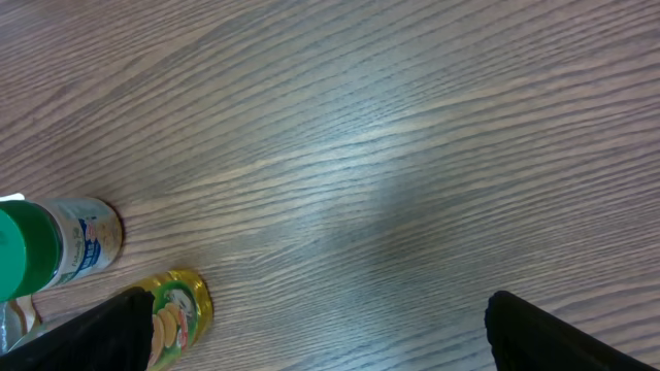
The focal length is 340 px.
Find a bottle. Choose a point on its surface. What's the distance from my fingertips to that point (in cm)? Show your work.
Where the fingertips would meet: at (326, 306), depth ≈ 9.5 cm
Bottle: at (60, 232), depth ≈ 23.0 cm
Forward = object depth - fingertip depth = 23.0 - 9.5 = 13.5 cm
Right of the fingertips ≈ -18.5 cm
Down from the fingertips ≈ -0.1 cm
Distance = √(forward² + right² + down²) = √(13.5² + (-18.5)² + (-0.1)²) = 22.9 cm
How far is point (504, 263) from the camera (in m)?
0.25
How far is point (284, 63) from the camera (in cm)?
26.8
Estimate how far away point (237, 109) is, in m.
0.27
